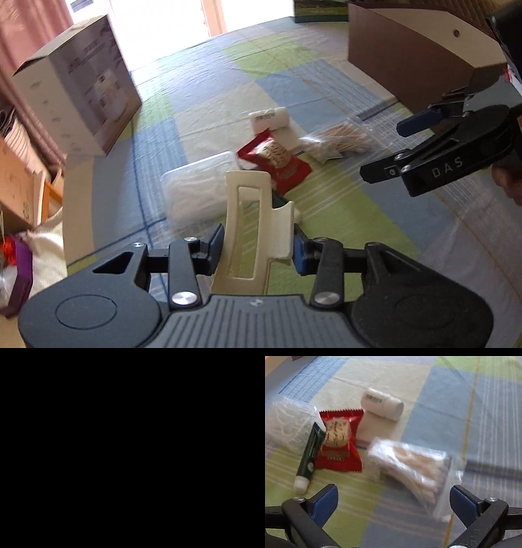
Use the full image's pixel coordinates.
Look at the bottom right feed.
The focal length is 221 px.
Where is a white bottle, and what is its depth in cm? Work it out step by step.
Pixel: (382, 404)
Edge pixels: (361, 397), (403, 412)
Span in pixels = √((403 - 361)² + (412 - 397)²) = 45 px
Physical span ≈ 5.1 cm
Depth = focal length · physical span / span in pixels = 221 · 5.1 / 45 = 25.0 cm
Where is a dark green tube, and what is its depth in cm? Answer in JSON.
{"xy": [309, 458], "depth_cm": 21.8}
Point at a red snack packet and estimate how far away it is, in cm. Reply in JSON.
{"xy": [339, 443], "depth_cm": 21.6}
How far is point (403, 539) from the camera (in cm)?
17.0
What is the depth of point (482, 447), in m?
0.223
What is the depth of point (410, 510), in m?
0.188
